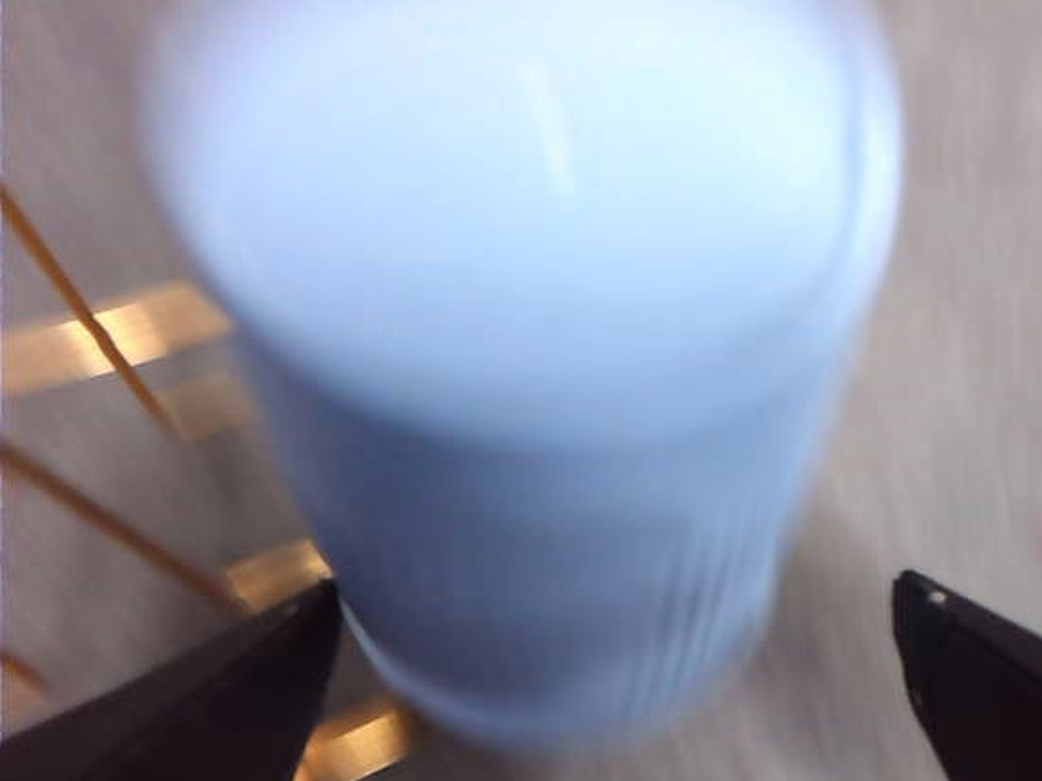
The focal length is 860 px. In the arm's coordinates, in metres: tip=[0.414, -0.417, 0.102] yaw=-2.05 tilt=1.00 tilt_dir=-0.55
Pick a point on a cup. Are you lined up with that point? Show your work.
Cup: at (549, 352)
Spot straight below the gripper: (583, 753)
Gap right in the picture ≈ -0.013 m
Gap up in the picture ≈ 0.088 m
Picture right, in the arm's axes = (cos(yaw), sin(yaw)) = (cos(-2.05), sin(-2.05)) = (-0.461, -0.887)
Picture up, in the arm's axes = (-sin(yaw), cos(yaw)) = (0.887, -0.461)
Move = gap right * picture right + gap up * picture up = -0.013 * (-0.461, -0.887) + 0.088 * (0.887, -0.461) = (0.084, -0.029) m
Target = tip + move = (0.414, -0.417) + (0.084, -0.029) = (0.498, -0.446) m
Distance to move = sqrt(0.084^2 + (-0.029)^2) = 0.089 m
Lined up (within 0.02 m)? 0.089 >= 0.02, so no
